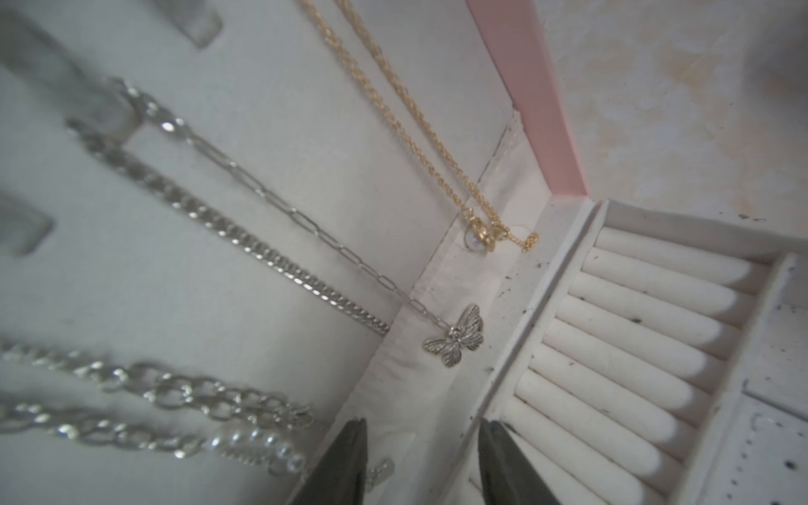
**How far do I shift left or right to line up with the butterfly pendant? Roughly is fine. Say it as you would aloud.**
Twenty-two millimetres right.

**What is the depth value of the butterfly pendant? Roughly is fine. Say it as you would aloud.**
One hundred twenty-two millimetres.

